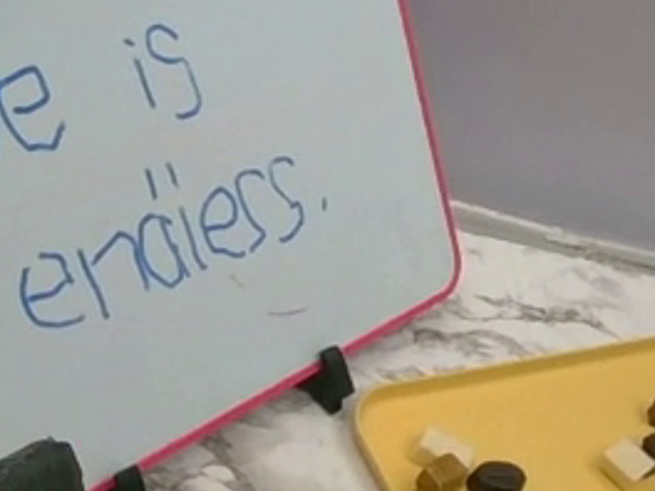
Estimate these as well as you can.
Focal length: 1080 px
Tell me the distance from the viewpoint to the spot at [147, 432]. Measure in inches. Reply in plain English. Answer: Along the camera's viewing axis, the spot at [147, 432] is 21.8 inches out.
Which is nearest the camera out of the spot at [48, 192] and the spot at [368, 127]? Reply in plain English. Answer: Of the spot at [48, 192] and the spot at [368, 127], the shallower in depth is the spot at [48, 192].
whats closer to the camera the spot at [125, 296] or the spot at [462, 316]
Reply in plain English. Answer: Of the spot at [125, 296] and the spot at [462, 316], the camera is closer to the spot at [125, 296].
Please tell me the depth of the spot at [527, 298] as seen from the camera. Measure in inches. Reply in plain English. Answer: The photo places the spot at [527, 298] at a depth of 31.0 inches.
